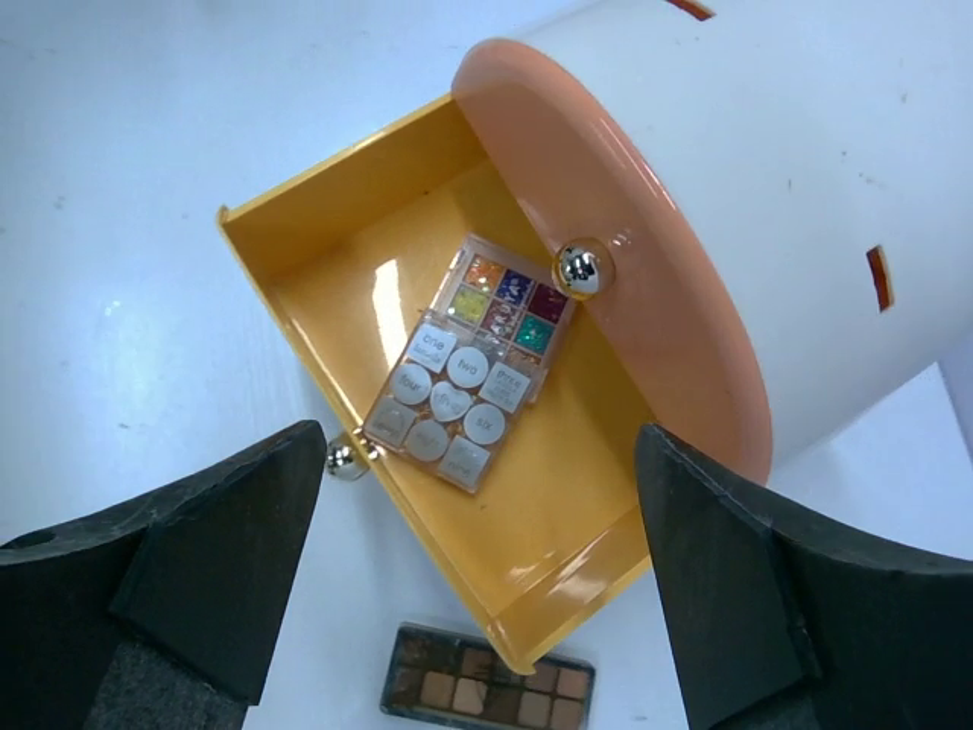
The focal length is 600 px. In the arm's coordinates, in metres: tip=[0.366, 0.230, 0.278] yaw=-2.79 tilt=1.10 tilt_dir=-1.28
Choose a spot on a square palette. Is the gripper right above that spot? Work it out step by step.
Square palette: pixel (447, 680)
Spot straight below the gripper: (449, 466)
Gap right in the picture: about 0.007 m
Gap up in the picture: about -0.126 m
Picture right, in the arm's axes = (cos(yaw), sin(yaw)) = (cos(-2.79), sin(-2.79)) = (-0.939, -0.344)
Picture up, in the arm's axes = (-sin(yaw), cos(yaw)) = (0.344, -0.939)
Move = gap right * picture right + gap up * picture up = 0.007 * (-0.939, -0.344) + (-0.126) * (0.344, -0.939) = (-0.050, 0.116) m
New position = tip + move = (0.366, 0.230) + (-0.050, 0.116) = (0.316, 0.346) m
Distance to move = sqrt((-0.050)^2 + 0.116^2) = 0.126 m
Lined up (within 0.02 m)? 0.126 >= 0.02, so no
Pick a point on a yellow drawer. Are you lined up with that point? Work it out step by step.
Yellow drawer: pixel (345, 250)
Spot straight below the gripper: (449, 466)
Gap right in the picture: about -0.058 m
Gap up in the picture: about 0.114 m
Picture right, in the arm's axes = (cos(yaw), sin(yaw)) = (cos(-2.79), sin(-2.79)) = (-0.939, -0.344)
Picture up, in the arm's axes = (-sin(yaw), cos(yaw)) = (0.344, -0.939)
Move = gap right * picture right + gap up * picture up = -0.058 * (-0.939, -0.344) + 0.114 * (0.344, -0.939) = (0.094, -0.087) m
New position = tip + move = (0.366, 0.230) + (0.094, -0.087) = (0.460, 0.143) m
Distance to move = sqrt(0.094^2 + (-0.087)^2) = 0.128 m
Lined up (within 0.02 m)? 0.128 >= 0.02, so no
